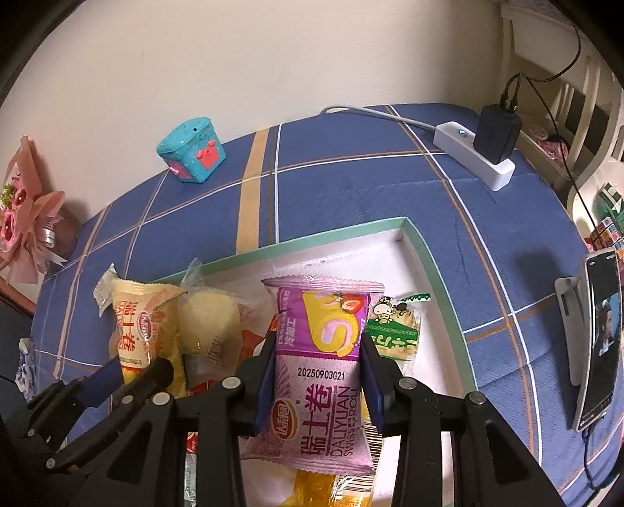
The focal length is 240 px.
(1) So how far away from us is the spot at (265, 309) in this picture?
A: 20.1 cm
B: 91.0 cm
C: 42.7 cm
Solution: A
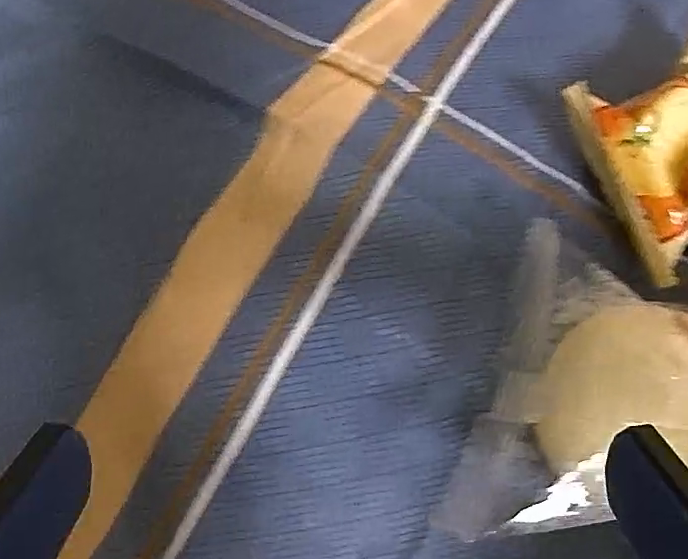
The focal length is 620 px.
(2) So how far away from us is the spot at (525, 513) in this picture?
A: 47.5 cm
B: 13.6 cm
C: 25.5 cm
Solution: B
